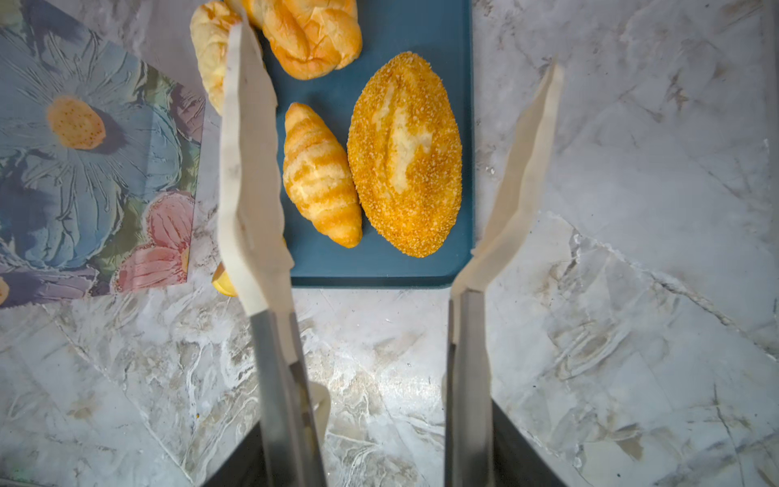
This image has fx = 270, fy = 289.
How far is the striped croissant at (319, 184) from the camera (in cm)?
24.4
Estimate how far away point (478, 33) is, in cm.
26.6
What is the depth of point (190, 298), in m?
0.329
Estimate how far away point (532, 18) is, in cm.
25.6
